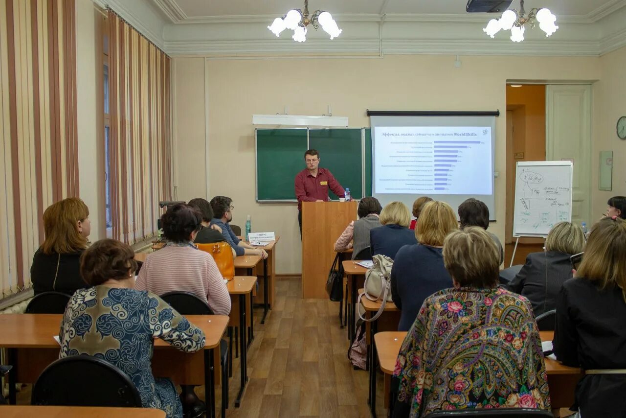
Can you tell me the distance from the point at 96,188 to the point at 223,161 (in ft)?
8.26

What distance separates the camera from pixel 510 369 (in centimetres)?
155

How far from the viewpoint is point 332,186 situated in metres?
6.38

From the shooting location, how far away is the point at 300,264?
695 cm

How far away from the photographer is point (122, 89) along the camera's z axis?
4.98 metres

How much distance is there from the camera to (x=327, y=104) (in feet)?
22.3

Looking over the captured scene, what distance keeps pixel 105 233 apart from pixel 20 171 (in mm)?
1446

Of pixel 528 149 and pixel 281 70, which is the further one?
pixel 528 149

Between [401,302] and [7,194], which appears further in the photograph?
[7,194]

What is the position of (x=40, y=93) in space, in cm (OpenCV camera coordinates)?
(-199, -84, 356)

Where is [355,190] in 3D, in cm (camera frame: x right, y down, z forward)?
(60, -26, 683)

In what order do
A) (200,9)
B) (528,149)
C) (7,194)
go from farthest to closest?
1. (528,149)
2. (200,9)
3. (7,194)

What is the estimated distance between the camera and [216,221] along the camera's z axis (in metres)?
4.27

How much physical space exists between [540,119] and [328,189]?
195 inches

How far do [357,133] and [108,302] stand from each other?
17.9 feet

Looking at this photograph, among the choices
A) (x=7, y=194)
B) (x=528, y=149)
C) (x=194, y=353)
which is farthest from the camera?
(x=528, y=149)

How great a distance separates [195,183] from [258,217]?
1.02 metres

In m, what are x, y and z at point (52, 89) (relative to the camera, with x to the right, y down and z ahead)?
(-2.00, -0.92, 3.74)

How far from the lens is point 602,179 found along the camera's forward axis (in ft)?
22.4

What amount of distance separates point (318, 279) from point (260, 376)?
2.21m

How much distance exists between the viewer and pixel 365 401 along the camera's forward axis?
3076 mm

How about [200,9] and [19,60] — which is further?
[200,9]

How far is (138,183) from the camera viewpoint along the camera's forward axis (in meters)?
5.40
